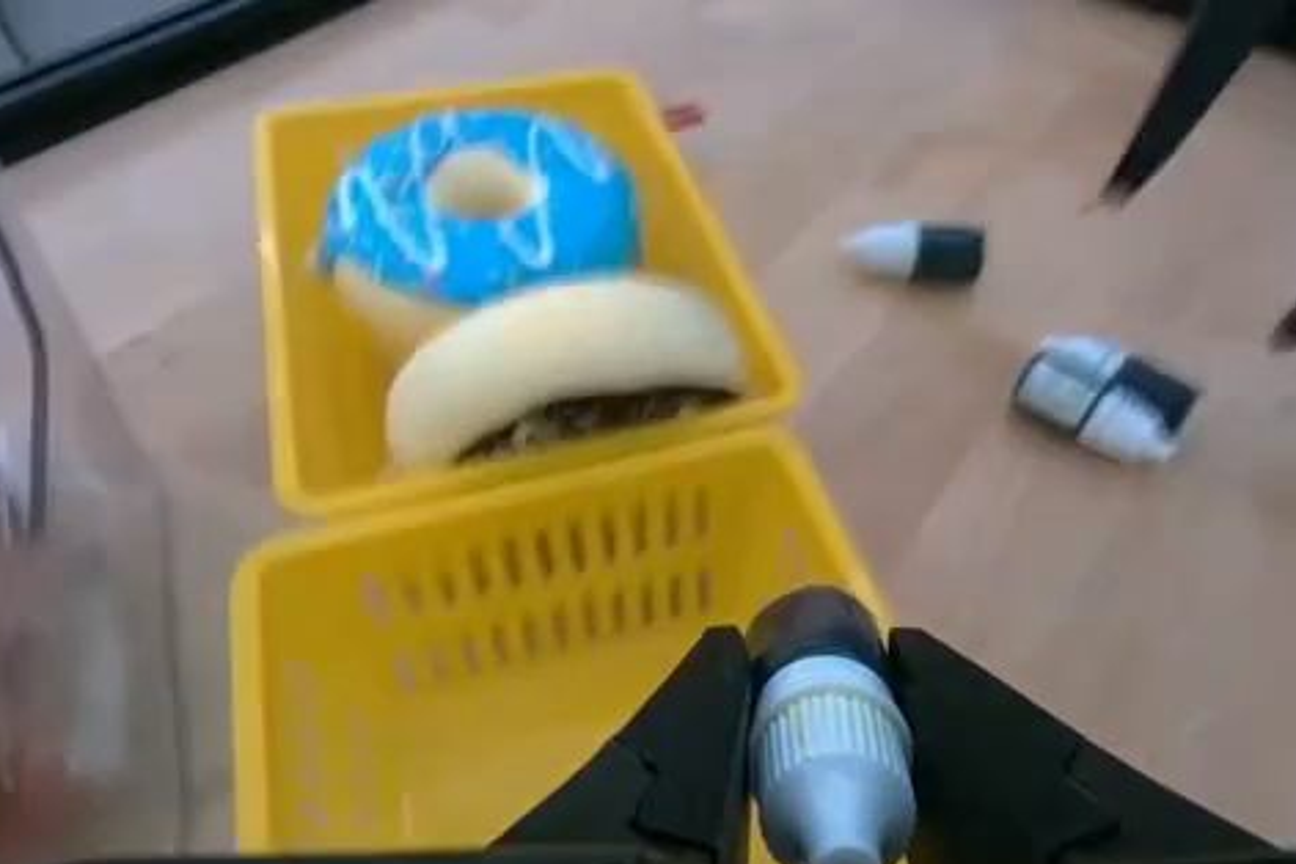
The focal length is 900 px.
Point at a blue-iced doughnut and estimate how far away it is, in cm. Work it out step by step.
Pixel: (482, 202)
Opposite edges: (320, 267), (618, 161)
Size in pixels = √((618 − 320)² + (267 − 161)²) = 316 px
True size ≈ 8.1 cm
Distance from the camera = focal length × true size ÷ size in pixels = 900 × 8.1 ÷ 316 = 23.1 cm
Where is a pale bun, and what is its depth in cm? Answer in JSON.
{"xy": [565, 359], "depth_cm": 17.3}
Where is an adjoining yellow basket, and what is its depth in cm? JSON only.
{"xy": [315, 304], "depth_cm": 22.4}
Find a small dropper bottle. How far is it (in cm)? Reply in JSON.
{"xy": [824, 722], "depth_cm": 8.2}
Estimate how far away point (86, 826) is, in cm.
18.1
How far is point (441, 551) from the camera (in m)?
0.178
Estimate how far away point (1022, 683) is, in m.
0.221
